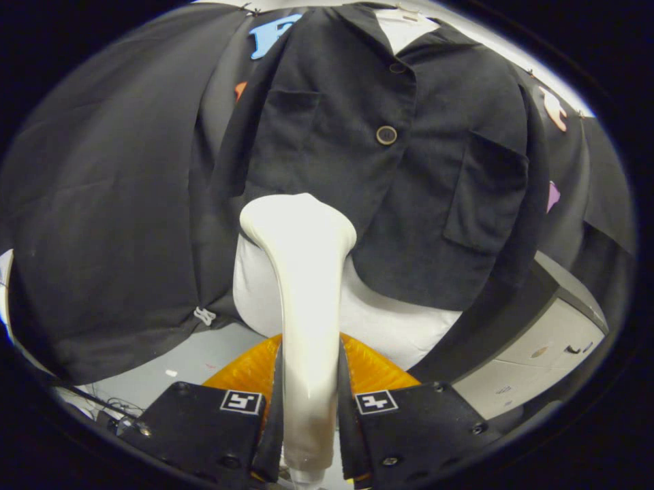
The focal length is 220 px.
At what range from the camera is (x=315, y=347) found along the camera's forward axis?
0.10 meters

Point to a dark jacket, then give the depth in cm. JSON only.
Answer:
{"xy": [390, 156], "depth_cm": 21.4}

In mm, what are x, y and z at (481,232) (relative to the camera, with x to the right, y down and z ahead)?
(181, -17, 208)

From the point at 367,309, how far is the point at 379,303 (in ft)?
0.06

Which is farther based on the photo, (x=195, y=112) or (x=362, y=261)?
(x=195, y=112)

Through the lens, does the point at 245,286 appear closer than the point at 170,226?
Yes

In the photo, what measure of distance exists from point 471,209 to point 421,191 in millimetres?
65

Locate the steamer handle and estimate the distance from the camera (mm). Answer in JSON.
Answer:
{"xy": [307, 327], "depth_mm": 112}

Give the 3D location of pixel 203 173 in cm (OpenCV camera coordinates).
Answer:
(-50.1, -34.2, 75.0)

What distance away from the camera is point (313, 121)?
8.72 inches

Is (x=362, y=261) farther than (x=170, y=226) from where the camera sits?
No

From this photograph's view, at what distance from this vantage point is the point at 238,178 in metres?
0.29

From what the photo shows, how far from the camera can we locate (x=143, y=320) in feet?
2.16

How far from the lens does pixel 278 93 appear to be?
0.21 meters

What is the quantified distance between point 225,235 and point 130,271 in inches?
20.38

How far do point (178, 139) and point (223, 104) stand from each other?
0.23 meters

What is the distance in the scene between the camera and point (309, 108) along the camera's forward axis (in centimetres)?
21.6

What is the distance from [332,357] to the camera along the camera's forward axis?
0.338 feet

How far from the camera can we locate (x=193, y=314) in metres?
1.00
